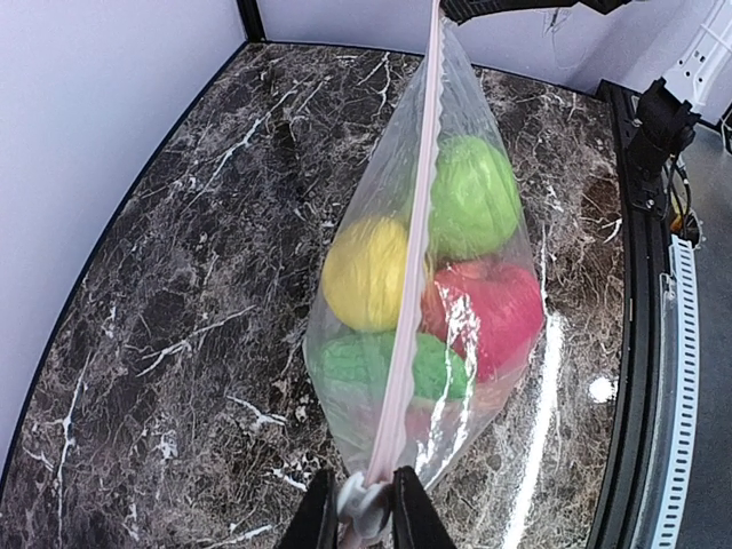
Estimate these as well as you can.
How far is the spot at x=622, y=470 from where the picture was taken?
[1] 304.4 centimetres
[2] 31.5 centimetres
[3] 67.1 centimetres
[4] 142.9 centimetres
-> [2]
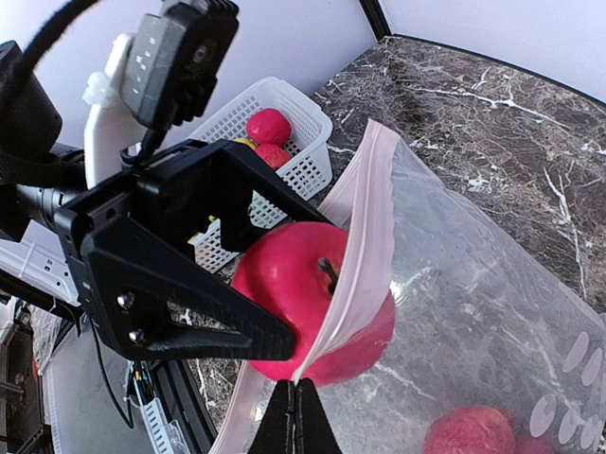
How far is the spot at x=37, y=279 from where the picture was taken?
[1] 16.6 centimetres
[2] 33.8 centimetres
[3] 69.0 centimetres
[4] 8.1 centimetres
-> [2]
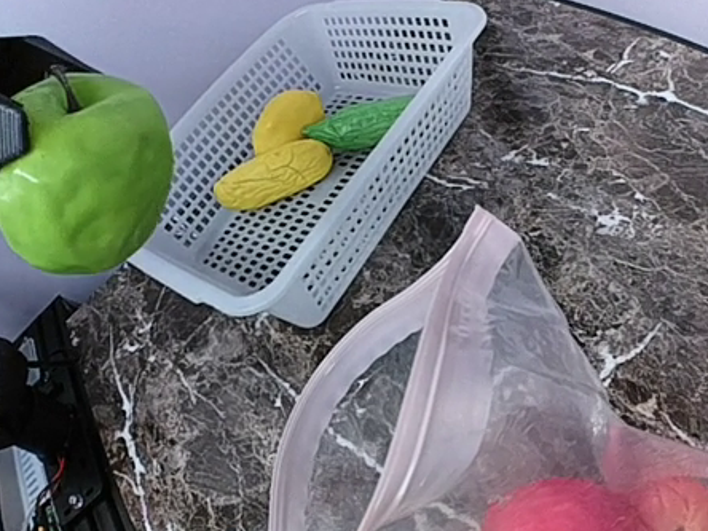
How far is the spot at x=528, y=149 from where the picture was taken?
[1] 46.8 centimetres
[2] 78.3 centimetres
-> [1]
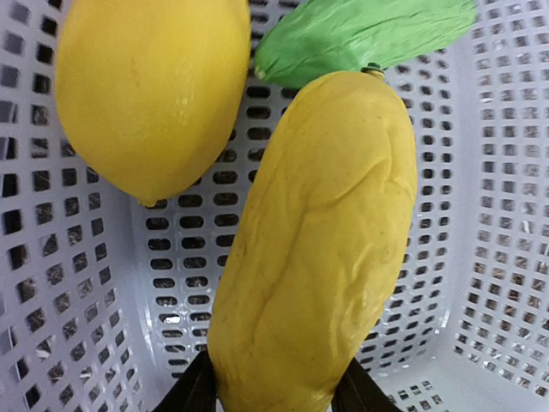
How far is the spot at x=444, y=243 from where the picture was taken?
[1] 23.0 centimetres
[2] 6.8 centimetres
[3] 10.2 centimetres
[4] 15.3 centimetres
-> [4]
